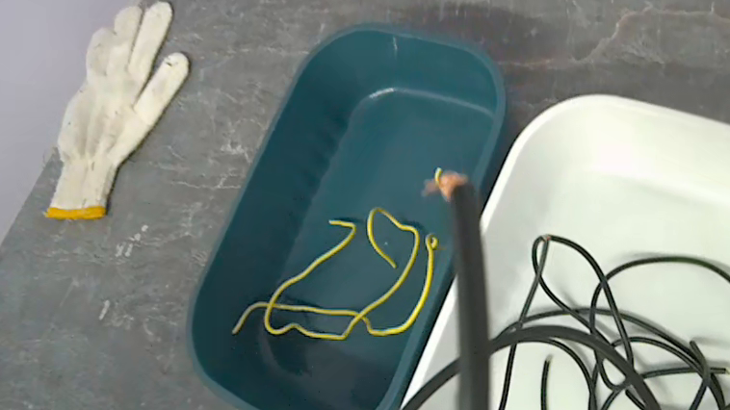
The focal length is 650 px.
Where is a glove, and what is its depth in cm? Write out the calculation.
Position in the image: (122, 97)
Opposite edges: (46, 213), (170, 6)
Span in the image = sqrt((170 - 46)**2 + (213 - 6)**2) = 241 px
True span ~ 21.5 cm
Depth = focal length * true span / span in the image = 650 * 21.5 / 241 = 58.0 cm
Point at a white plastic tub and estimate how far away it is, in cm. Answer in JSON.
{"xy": [636, 178], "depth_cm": 40.1}
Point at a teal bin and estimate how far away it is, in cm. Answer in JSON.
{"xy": [392, 110], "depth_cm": 49.1}
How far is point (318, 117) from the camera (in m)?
0.475
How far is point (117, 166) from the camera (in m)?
0.583
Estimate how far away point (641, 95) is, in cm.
42.7
